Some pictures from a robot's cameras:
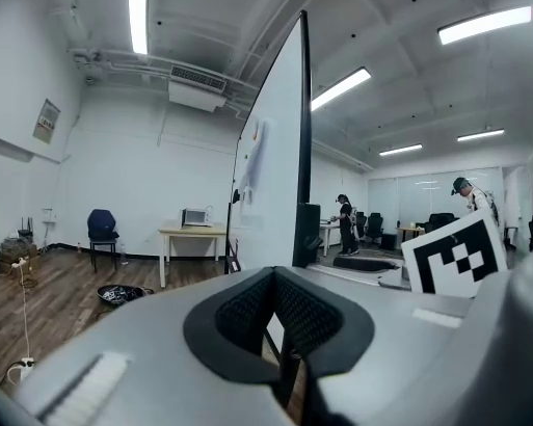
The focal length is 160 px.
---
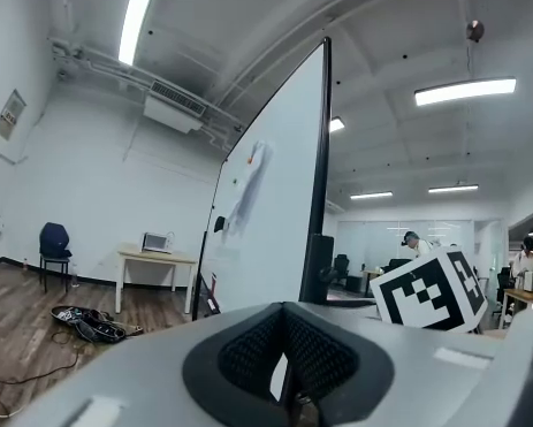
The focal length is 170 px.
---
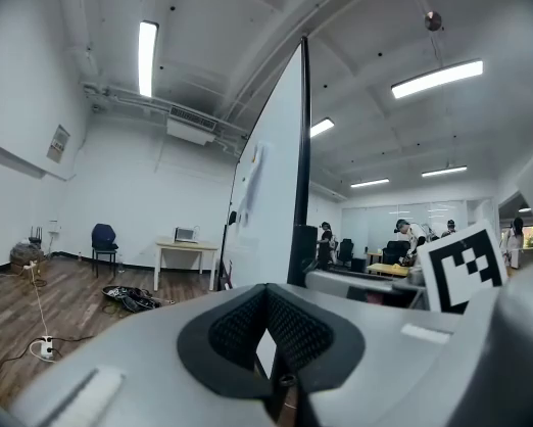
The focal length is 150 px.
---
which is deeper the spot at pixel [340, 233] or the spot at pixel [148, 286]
spot at pixel [340, 233]

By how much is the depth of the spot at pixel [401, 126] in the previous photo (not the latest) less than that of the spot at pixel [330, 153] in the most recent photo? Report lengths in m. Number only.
1.66

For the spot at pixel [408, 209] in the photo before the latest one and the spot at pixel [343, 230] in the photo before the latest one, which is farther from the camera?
spot at pixel [343, 230] in the photo before the latest one

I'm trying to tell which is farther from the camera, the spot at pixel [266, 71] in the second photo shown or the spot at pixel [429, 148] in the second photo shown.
spot at pixel [429, 148] in the second photo shown

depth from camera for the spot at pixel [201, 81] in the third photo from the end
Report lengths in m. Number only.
1.76

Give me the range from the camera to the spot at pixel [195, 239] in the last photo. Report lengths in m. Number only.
2.57

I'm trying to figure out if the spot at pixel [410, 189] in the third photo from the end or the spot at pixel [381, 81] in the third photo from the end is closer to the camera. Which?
spot at pixel [381, 81] in the third photo from the end

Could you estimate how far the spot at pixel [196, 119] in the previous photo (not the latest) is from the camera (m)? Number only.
2.51

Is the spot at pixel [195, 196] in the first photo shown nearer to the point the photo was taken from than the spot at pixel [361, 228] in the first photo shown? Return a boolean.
True

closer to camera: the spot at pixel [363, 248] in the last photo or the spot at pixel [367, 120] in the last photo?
spot at pixel [367, 120] in the last photo

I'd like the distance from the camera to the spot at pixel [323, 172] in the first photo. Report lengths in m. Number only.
4.04

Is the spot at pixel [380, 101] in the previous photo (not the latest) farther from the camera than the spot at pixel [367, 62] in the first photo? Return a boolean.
True

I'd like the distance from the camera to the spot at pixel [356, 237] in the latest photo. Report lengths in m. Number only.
5.03

